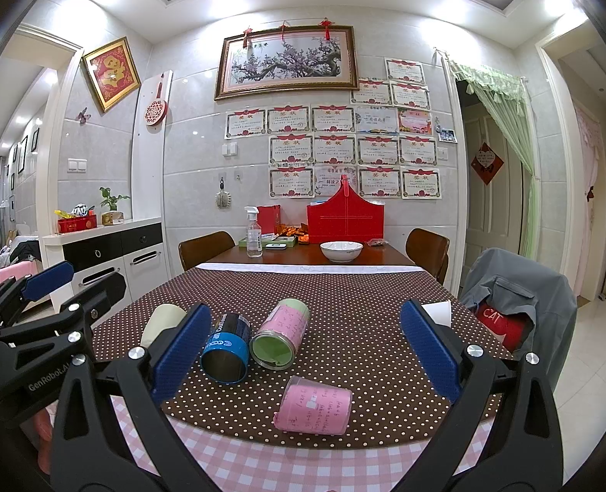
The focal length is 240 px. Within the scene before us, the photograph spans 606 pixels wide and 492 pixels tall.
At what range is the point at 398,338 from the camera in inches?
15.15

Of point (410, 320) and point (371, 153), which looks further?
point (371, 153)

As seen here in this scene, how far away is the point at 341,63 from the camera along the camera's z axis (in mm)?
1212

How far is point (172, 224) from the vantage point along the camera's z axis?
1561 mm

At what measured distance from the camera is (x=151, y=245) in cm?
142.9

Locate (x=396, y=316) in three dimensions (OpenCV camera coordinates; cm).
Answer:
(19.8, 15.1, 46.2)

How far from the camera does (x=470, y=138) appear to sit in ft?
6.051

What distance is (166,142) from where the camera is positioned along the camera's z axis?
4.737 feet

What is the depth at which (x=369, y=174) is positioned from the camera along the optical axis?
1365 millimetres

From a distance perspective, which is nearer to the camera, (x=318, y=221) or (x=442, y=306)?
(x=442, y=306)

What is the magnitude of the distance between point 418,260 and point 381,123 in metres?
0.862

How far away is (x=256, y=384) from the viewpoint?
28.9cm

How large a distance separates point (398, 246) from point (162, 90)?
2.108 m

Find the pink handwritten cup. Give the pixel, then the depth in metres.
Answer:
(314, 409), 0.193 metres

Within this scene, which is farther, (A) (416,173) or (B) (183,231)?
(B) (183,231)

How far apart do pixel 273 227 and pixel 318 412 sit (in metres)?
1.198

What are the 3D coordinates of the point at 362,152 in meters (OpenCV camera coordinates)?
(0.366, -0.570, 1.342)

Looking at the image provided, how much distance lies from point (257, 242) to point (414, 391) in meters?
0.854
